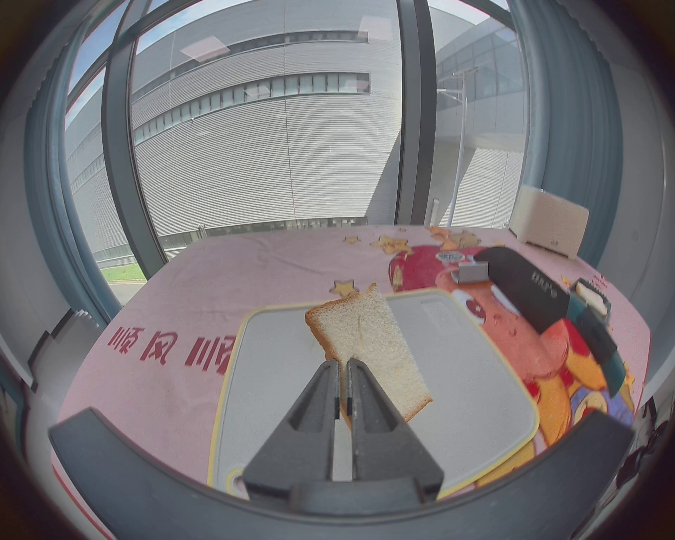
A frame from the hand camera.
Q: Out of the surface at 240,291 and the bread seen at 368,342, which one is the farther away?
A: surface at 240,291
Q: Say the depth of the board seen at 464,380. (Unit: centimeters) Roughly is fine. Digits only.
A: 12
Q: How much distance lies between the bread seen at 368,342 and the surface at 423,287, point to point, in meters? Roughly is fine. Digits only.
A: 0.18
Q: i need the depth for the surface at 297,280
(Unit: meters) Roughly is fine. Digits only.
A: 0.26
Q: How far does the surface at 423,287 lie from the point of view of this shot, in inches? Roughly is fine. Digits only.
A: 9
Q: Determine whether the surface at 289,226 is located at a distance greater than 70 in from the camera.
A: No
